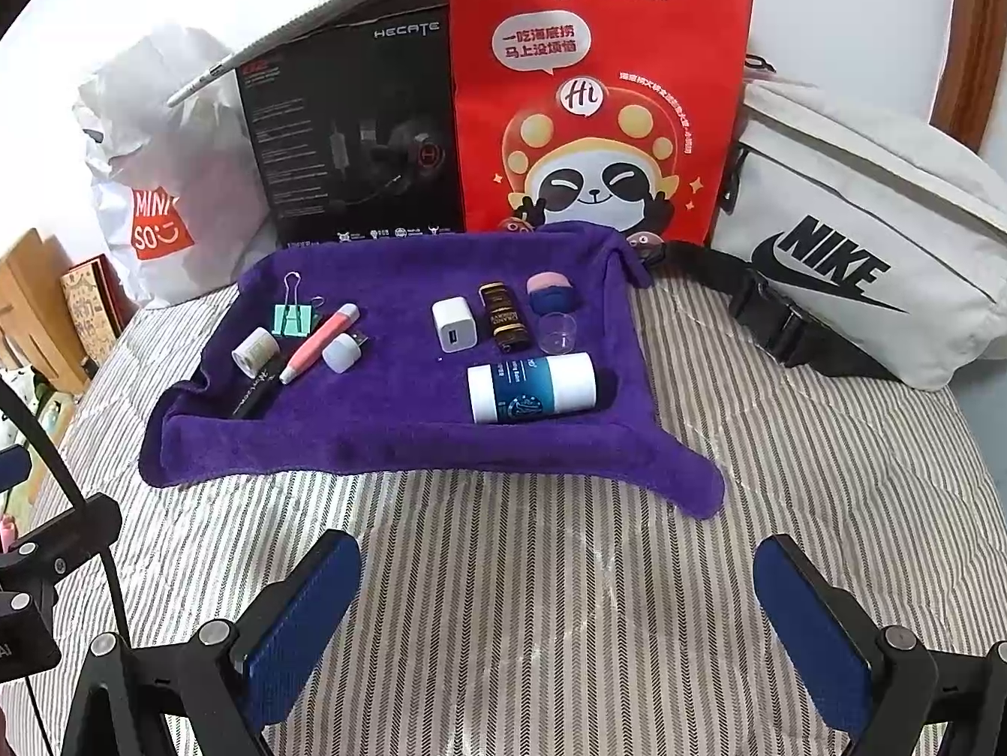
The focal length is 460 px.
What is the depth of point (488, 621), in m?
0.216
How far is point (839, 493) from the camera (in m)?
0.262
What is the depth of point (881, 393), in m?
0.321
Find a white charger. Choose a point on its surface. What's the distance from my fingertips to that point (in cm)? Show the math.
Where the fingertips would meet: pixel (561, 529), depth ≈ 12.9 cm
White charger: pixel (452, 323), depth ≈ 31.1 cm
Forward = object depth − fingertip depth = 31.1 − 12.9 = 18.2 cm
Right of the fingertips ≈ -7.4 cm
Down from the fingertips ≈ -9.1 cm
Distance = √(forward² + right² + down²) = √(18.2² + (-7.4)² + (-9.1)²) = 21.7 cm
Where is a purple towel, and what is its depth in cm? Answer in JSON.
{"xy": [413, 432], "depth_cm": 24.5}
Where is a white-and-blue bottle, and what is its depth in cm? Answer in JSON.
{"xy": [533, 387], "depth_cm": 26.9}
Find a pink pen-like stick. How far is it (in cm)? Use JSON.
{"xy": [320, 341], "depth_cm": 32.1}
